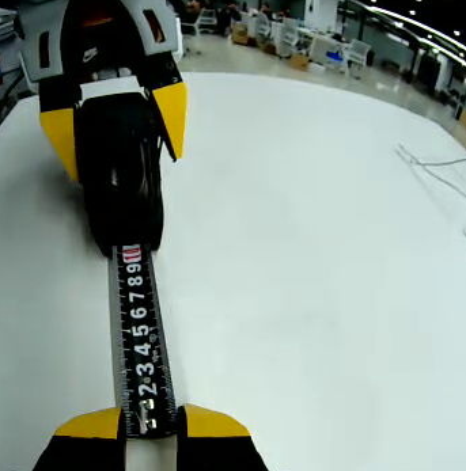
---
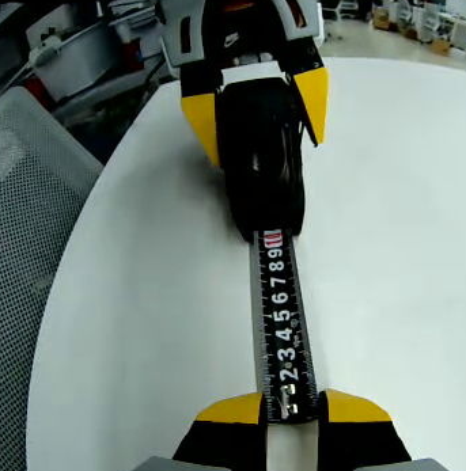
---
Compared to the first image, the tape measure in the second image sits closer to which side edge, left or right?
Right.
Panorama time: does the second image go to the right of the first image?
No.
